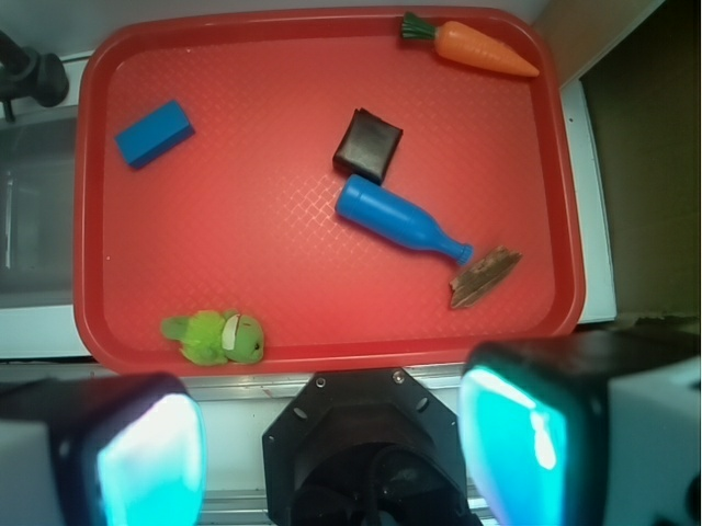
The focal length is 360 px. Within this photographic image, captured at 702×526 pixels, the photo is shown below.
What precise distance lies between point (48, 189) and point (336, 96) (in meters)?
0.282

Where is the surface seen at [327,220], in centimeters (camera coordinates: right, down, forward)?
(-0.5, -4.2, 31.6)

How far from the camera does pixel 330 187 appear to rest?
0.319 meters

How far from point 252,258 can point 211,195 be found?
0.219ft

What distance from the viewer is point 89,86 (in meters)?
0.306

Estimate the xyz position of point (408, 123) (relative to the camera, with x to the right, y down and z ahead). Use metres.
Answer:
(0.069, -0.132, 0.327)

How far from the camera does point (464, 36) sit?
0.308 metres

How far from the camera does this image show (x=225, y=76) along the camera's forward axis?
325 millimetres

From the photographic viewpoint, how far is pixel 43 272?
315 mm

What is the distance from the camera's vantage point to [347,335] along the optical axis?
0.308m

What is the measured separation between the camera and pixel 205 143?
12.57 inches

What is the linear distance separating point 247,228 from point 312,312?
92mm

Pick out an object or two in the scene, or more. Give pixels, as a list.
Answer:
- whole tray (329, 344)

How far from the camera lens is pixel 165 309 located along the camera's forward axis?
1.004ft

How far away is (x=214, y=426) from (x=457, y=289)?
239 millimetres
